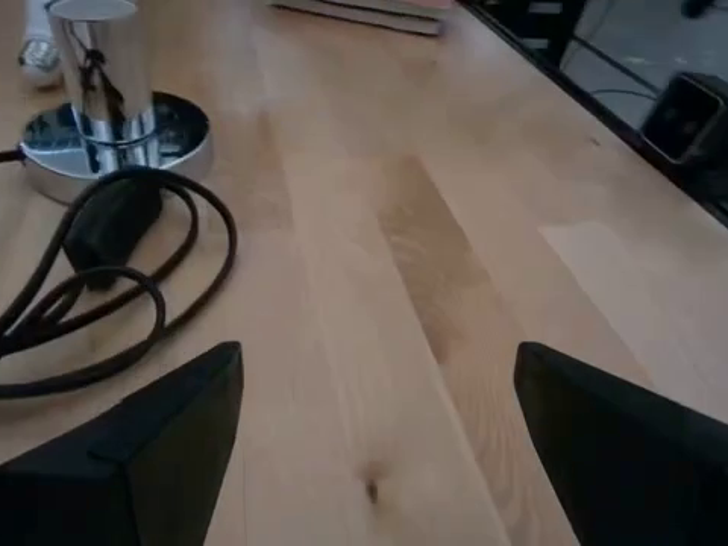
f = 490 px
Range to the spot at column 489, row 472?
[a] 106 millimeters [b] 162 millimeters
[b] 162 millimeters
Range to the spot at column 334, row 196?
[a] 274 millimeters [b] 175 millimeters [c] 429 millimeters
[a] 274 millimeters
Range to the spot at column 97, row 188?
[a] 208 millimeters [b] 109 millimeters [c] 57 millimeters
[a] 208 millimeters
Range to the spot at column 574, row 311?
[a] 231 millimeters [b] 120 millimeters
[a] 231 millimeters
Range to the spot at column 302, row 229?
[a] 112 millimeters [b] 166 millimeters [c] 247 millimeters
[c] 247 millimeters
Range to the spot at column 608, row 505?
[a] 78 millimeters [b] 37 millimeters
[a] 78 millimeters
